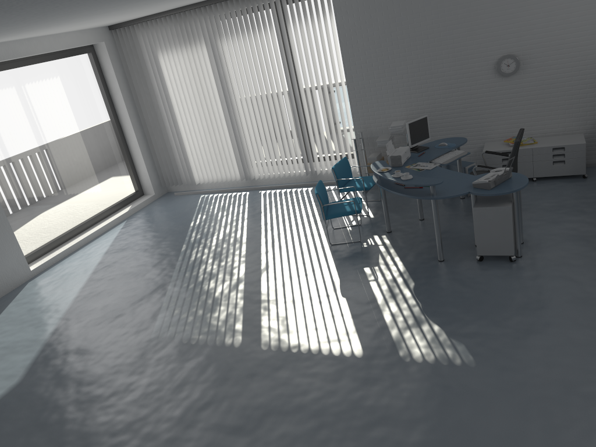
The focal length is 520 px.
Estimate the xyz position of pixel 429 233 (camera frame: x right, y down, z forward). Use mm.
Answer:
(1571, 115, 6177)

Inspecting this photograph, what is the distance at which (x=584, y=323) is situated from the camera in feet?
13.5

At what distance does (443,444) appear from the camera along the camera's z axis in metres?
3.31

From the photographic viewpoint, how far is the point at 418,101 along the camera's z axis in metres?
7.54

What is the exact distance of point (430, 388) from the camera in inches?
150

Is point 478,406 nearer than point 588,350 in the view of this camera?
Yes

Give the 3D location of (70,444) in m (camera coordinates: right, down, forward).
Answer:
(-1.79, 1.74, 4.06)

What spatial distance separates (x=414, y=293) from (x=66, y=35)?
689 cm

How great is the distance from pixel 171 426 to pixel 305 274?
237cm

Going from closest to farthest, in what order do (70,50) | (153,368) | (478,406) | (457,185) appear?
(478,406) → (153,368) → (457,185) → (70,50)

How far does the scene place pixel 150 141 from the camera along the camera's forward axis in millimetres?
9852

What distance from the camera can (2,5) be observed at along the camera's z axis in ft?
12.3

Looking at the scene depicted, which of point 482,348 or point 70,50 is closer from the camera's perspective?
point 482,348

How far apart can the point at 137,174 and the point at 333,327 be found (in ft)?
21.4

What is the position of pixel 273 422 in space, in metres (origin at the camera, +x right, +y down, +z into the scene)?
(-0.18, 1.47, 3.82)

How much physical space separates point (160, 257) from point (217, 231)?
3.11ft

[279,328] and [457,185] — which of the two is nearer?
[279,328]

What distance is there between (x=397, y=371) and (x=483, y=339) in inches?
30.3

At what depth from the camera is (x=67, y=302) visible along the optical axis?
652 centimetres

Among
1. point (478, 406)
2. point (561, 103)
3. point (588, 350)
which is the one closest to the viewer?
point (478, 406)

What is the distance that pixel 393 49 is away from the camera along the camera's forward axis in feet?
24.2

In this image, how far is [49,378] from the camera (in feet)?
16.4

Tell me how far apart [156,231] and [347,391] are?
206 inches
